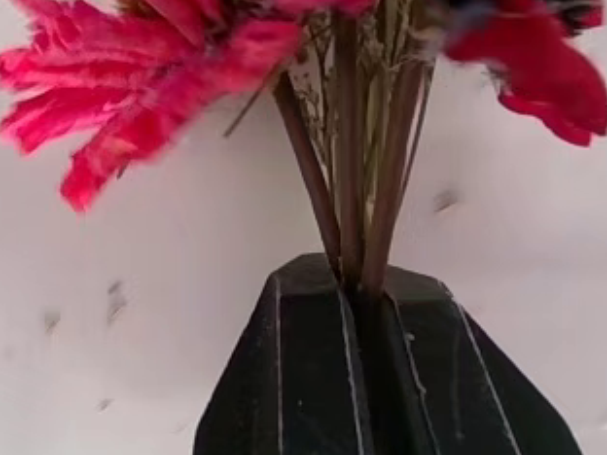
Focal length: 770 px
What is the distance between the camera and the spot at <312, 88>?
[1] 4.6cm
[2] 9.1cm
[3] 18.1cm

2

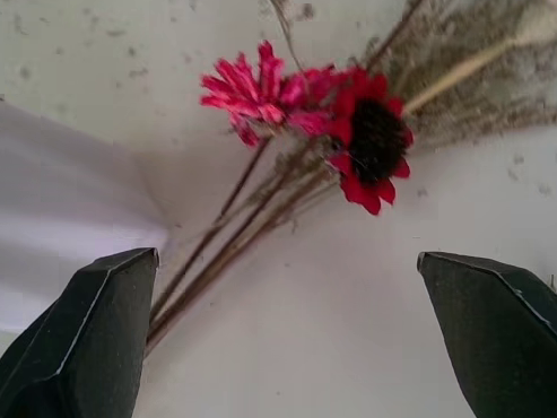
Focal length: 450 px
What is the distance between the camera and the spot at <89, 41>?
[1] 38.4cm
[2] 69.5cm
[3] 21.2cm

3

